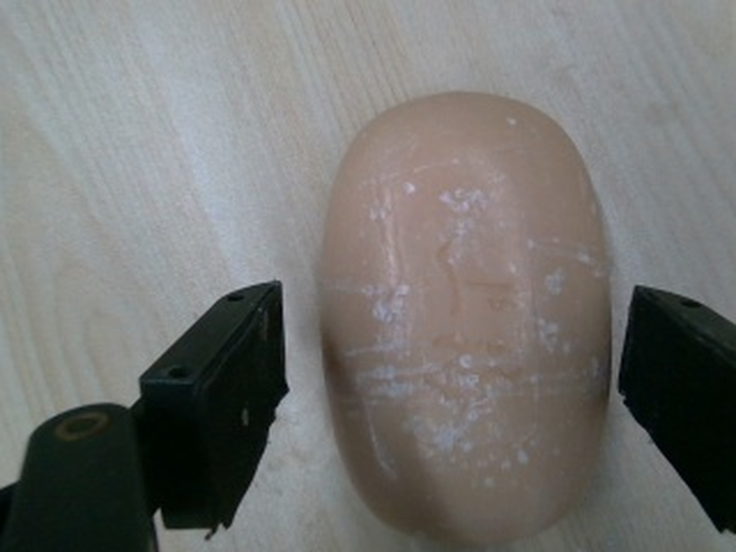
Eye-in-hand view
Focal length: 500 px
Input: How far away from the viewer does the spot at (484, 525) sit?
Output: 9.3 cm
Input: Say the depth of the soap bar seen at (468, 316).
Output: 9.1 cm
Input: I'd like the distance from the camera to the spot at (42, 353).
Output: 12.8 cm
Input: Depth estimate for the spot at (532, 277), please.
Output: 9.1 cm
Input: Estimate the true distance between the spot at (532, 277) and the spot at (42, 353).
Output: 11.7 cm
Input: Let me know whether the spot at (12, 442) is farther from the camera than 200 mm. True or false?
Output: False
